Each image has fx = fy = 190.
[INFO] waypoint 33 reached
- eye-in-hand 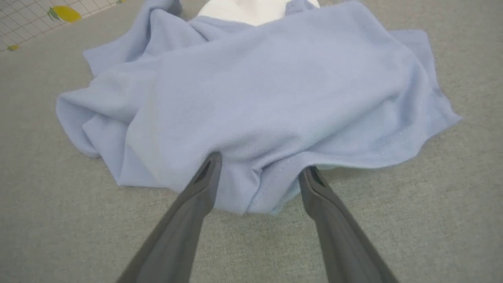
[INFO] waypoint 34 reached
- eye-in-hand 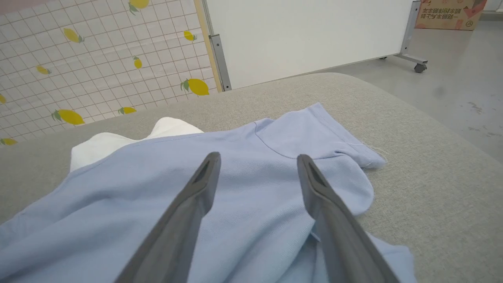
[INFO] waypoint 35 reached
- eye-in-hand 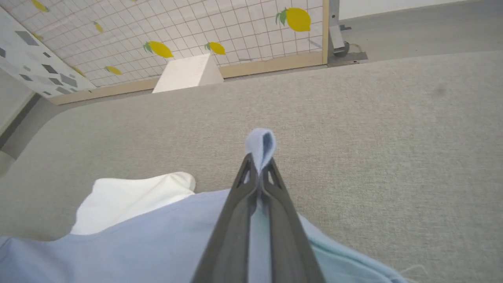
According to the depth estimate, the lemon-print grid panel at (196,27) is 72.1 cm from the camera.
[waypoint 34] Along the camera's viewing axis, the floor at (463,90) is 88.0 cm out.
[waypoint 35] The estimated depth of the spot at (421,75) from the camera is 23.2 cm.
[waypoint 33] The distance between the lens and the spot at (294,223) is 12.7 cm.
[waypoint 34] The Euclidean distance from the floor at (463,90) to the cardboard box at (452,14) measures 143.9 cm.
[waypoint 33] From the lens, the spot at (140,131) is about 12.7 cm away.
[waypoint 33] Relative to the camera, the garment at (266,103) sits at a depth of 12.0 cm.
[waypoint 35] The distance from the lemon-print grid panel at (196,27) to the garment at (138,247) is 76.3 cm.
